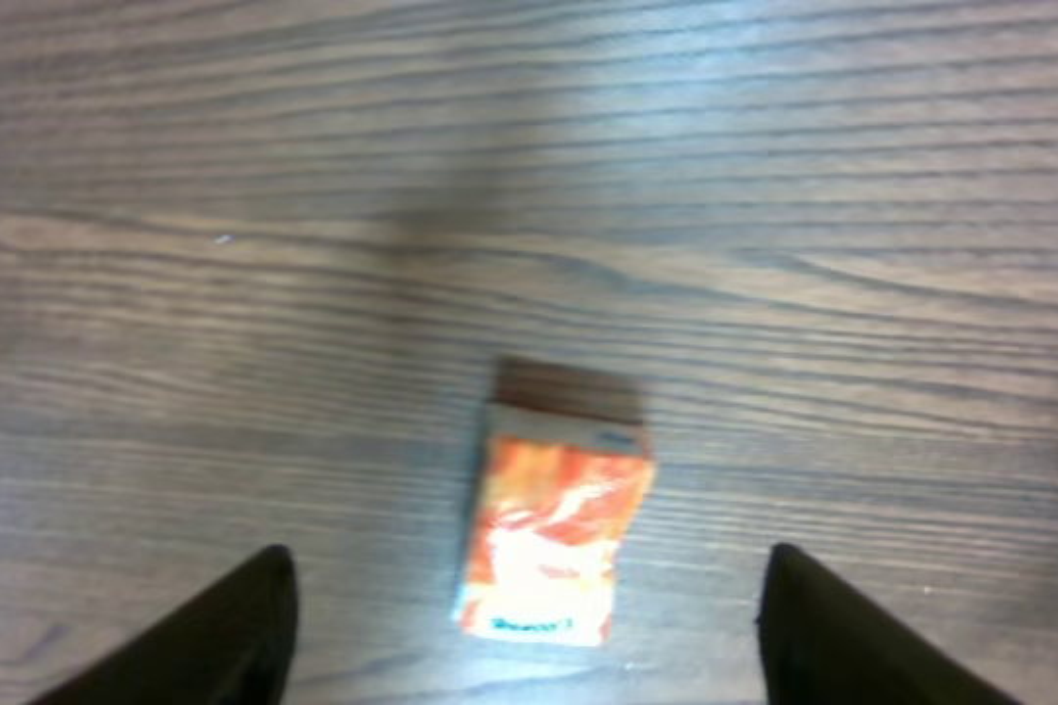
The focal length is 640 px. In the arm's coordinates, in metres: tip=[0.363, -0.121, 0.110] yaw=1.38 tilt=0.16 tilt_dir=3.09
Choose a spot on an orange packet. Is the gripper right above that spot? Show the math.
Orange packet: pixel (571, 469)
Going straight down, the gripper lands at: (526, 353)
Error right in the picture ~ 0.015 m
Error up in the picture ~ -0.028 m
Picture right, in the arm's axes = (cos(yaw), sin(yaw)) = (cos(1.38), sin(1.38)) = (0.190, 0.982)
Picture up, in the arm's axes = (-sin(yaw), cos(yaw)) = (-0.982, 0.190)
Move = error right * picture right + error up * picture up = 0.015 * (0.190, 0.982) + (-0.028) * (-0.982, 0.190) = (0.030, 0.009) m
Target = tip + move = (0.363, -0.121) + (0.030, 0.009) = (0.393, -0.112) m
Distance to move = sqrt(0.030**2 + 0.009**2) = 0.031 m
Lined up (within 0.02 m)? 0.031 >= 0.02, so no
